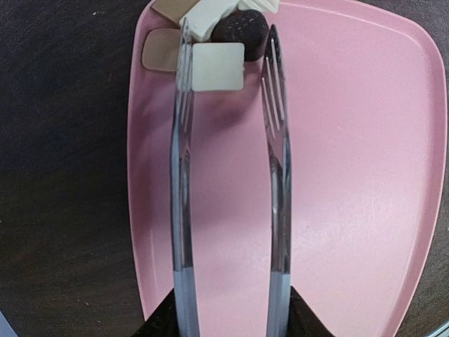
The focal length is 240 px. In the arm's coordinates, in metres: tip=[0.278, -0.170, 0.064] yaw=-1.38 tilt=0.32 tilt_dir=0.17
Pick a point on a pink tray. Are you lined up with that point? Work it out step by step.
Pink tray: at (365, 68)
Spot straight below the gripper: (232, 248)
Gap right in the image ≈ 0.088 m
Gap up in the image ≈ 0.120 m
Image right, in the arm's axes = (cos(yaw), sin(yaw)) = (cos(-1.38), sin(-1.38)) = (0.190, -0.982)
Image up, in the arm's axes = (-sin(yaw), cos(yaw)) = (0.982, 0.190)
Move = gap right · image right + gap up · image up = 0.088 · (0.190, -0.982) + 0.120 · (0.982, 0.190) = (0.135, -0.064) m
Target = tip + move = (0.278, -0.170) + (0.135, -0.064) = (0.413, -0.234) m
Distance to move = √(0.135² + (-0.064)²) = 0.149 m
Lined up (within 0.02 m)? 0.149 ≥ 0.02, so no
